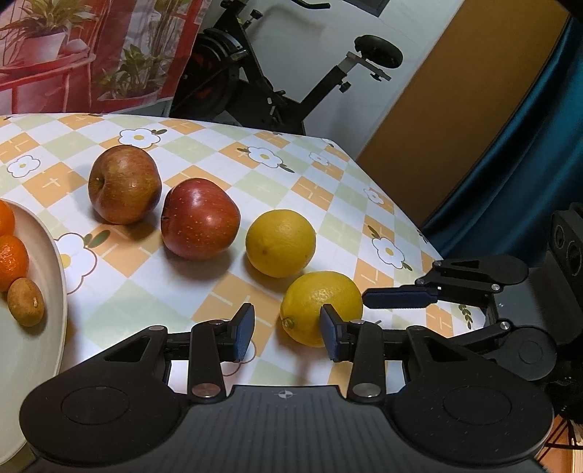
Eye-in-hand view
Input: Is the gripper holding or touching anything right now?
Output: It doesn't appear to be holding anything, though a yellow fruit sits just beyond the black jaws on the right.
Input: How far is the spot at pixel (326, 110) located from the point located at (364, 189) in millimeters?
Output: 1002 mm
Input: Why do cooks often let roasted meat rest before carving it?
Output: Resting helps the meat hold on to its juices, so less runs out when it is cut.
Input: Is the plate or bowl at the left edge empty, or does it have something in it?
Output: It has something in it: orange fruit and a small brown item are visible.
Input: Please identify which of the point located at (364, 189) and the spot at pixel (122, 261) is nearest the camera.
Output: The spot at pixel (122, 261)
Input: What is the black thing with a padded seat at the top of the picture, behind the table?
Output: It looks like an exercise bike.
